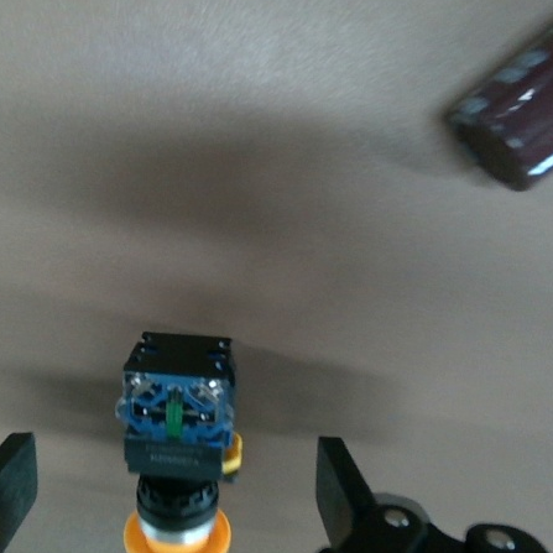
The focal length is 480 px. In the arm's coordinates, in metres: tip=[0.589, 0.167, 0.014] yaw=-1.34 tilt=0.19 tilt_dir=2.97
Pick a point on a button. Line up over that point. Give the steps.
Button: at (176, 438)
Going straight down, the gripper lands at: (180, 447)
Offset right in the picture ≈ 0.001 m
Offset up in the picture ≈ 0.011 m
Picture right, in the arm's axes = (cos(yaw), sin(yaw)) = (cos(-1.34), sin(-1.34)) = (0.229, -0.973)
Picture up, in the arm's axes = (-sin(yaw), cos(yaw)) = (0.973, 0.229)
Move = offset right × picture right + offset up × picture up = 0.001 × (0.229, -0.973) + 0.011 × (0.973, 0.229) = (0.011, 0.002) m
Goal = tip + move = (0.589, 0.167) + (0.011, 0.002) = (0.600, 0.169) m
Length of the move = √(0.011² + 0.002²) = 0.011 m
Already lined up (within 0.02 m)? 0.011 < 0.02, so yes
